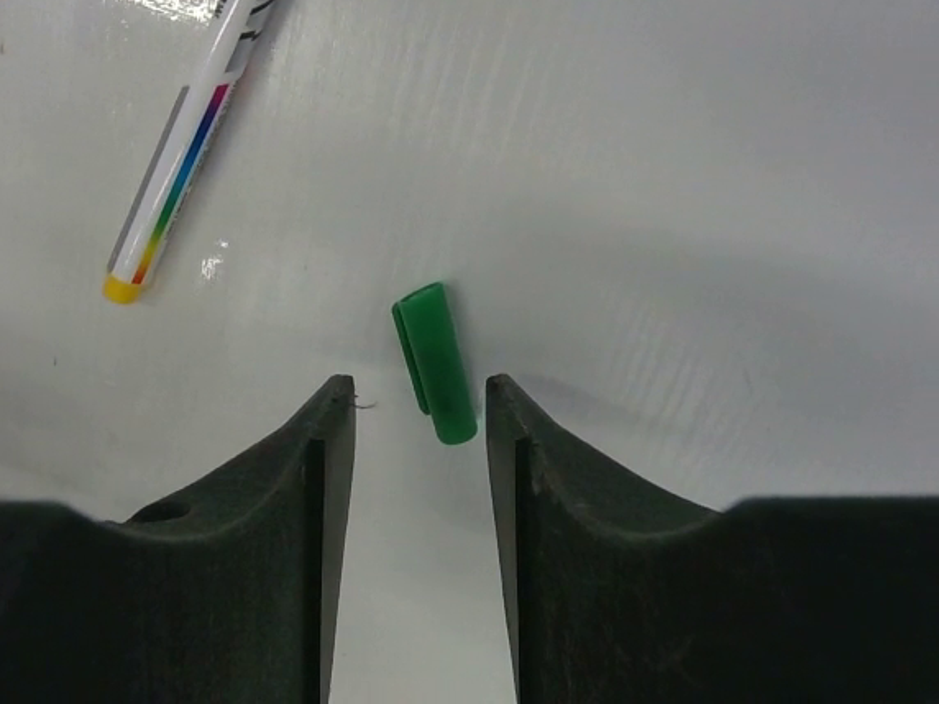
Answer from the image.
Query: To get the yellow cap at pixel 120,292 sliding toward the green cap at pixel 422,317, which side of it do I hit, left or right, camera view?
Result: left
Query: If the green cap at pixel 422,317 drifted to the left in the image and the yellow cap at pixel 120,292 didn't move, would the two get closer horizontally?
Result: yes
